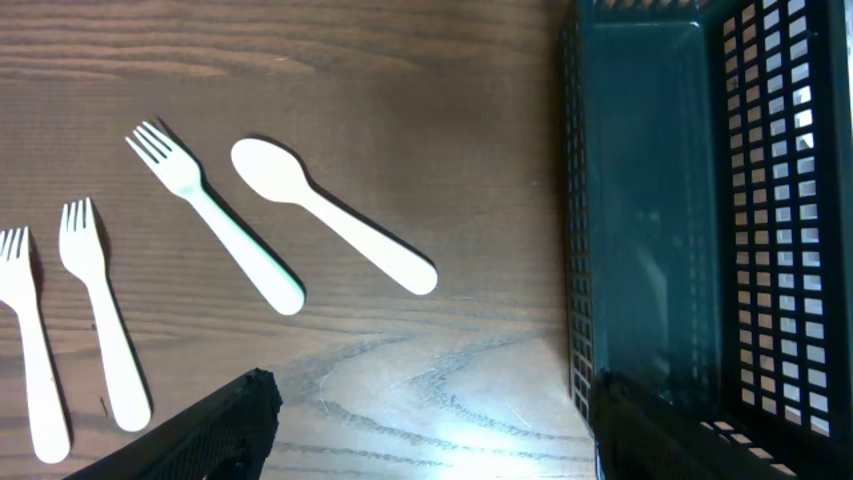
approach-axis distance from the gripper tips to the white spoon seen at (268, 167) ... 0.213 metres
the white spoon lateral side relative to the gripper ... left
